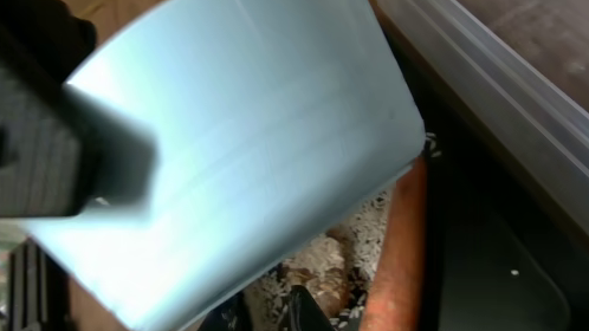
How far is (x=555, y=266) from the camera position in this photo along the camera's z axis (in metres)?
0.205

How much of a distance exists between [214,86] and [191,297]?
0.039 m

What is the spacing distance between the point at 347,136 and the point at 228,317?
41 millimetres

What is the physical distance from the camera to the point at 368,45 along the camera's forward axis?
7.7 centimetres

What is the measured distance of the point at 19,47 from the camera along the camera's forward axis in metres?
0.071

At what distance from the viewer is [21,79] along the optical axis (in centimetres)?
6.1

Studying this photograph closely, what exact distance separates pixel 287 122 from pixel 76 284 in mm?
376

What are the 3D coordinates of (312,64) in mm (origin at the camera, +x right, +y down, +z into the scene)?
(3, -18, 68)

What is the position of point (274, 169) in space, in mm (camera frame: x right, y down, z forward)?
(-4, 1, 68)

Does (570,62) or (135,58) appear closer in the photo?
(135,58)

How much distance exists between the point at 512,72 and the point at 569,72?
0.115 m

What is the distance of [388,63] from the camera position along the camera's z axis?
0.081 m

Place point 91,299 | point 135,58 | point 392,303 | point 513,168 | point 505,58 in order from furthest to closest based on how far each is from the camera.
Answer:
point 91,299
point 513,168
point 392,303
point 505,58
point 135,58

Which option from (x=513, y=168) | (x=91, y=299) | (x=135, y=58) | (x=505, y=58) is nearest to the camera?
(x=135, y=58)

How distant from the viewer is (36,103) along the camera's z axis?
60 mm

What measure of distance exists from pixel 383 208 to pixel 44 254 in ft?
1.092

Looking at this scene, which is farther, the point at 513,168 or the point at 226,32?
the point at 513,168

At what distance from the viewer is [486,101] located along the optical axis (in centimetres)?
21.4

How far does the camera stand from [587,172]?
0.160 meters

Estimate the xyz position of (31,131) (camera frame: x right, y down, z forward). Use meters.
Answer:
(-0.044, -0.006, 0.060)

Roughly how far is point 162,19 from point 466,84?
0.680ft

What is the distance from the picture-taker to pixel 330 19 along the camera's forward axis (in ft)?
0.234

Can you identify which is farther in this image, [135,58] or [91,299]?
[91,299]
